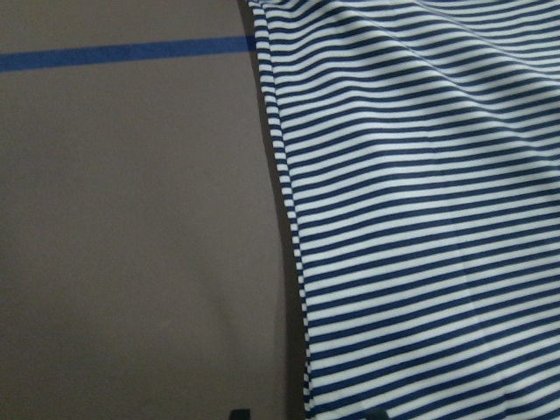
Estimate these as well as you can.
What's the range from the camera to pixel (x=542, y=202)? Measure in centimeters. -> 21.2
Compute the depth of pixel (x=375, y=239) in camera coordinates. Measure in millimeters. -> 191
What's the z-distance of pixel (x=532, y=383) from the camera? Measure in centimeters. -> 18.6
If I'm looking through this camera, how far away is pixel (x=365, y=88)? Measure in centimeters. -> 21.4
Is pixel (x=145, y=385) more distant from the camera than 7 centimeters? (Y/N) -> Y.
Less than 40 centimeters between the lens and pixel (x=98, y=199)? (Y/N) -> Y.
